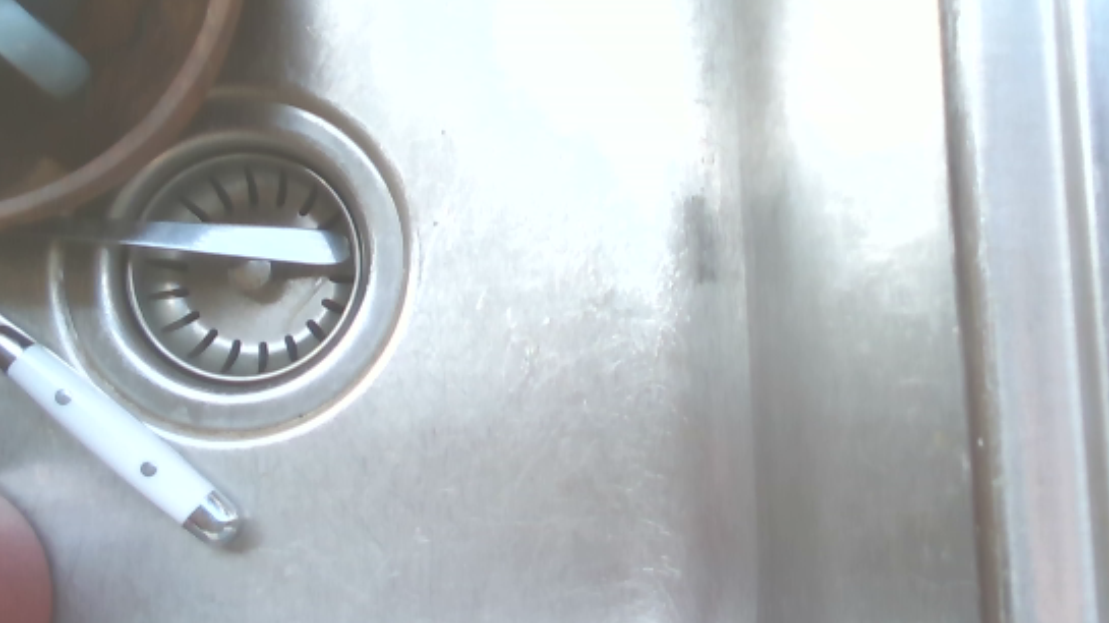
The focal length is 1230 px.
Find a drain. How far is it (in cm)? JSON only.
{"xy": [230, 322], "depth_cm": 38.9}
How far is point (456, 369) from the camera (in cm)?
37.9
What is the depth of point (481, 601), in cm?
37.1
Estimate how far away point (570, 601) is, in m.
0.371
